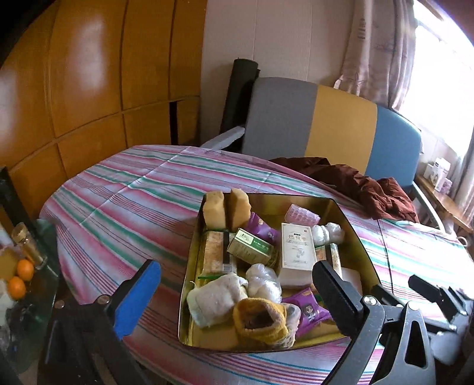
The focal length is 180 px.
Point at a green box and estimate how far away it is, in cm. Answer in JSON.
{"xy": [250, 247], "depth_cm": 25.5}
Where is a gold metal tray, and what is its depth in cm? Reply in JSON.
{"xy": [351, 247], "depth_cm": 28.0}
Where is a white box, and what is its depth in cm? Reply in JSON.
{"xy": [297, 245], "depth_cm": 25.1}
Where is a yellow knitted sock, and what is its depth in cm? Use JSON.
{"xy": [260, 321], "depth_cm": 15.8}
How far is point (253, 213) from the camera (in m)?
0.33
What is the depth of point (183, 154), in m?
0.63
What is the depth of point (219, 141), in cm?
80.1
